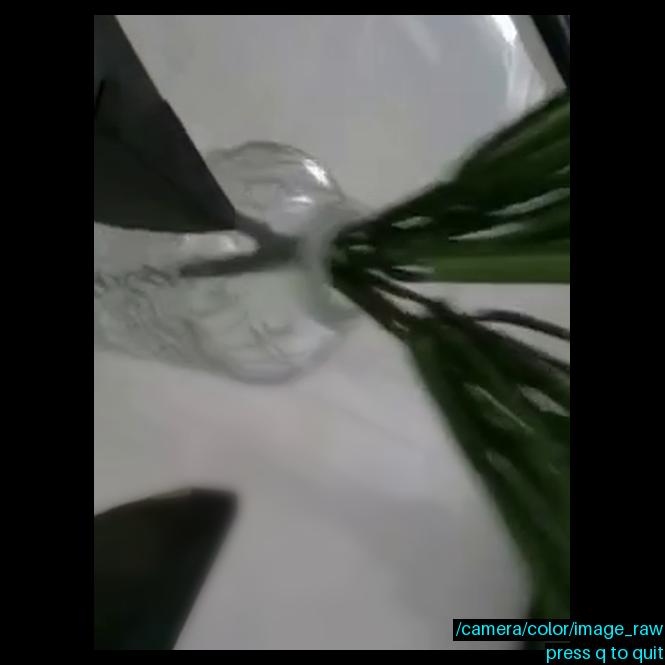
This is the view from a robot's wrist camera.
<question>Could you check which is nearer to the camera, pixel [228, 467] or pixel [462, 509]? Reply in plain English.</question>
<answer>Closer: pixel [228, 467]</answer>
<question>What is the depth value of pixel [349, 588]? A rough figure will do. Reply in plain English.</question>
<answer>It's about 343 millimeters away.</answer>
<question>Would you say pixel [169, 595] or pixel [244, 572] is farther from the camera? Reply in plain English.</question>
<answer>It would be pixel [244, 572].</answer>
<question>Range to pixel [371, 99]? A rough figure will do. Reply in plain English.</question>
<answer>The camera is 334 millimeters from pixel [371, 99].</answer>
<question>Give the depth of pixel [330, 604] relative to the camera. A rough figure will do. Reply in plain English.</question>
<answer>About 332 millimeters from the camera.</answer>
